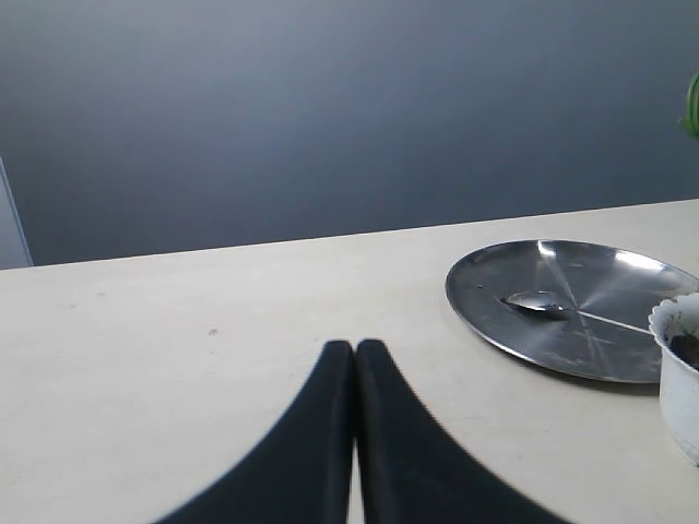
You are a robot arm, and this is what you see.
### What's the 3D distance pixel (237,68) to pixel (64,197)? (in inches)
Approximately 15.4 inches.

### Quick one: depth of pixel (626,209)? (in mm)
Approximately 768 millimetres.

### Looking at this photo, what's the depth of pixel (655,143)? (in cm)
Approximately 105.7 centimetres.

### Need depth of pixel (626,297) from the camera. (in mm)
Approximately 545 millimetres.

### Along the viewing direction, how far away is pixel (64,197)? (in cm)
Approximately 97.4 centimetres.

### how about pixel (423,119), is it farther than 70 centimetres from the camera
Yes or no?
Yes.

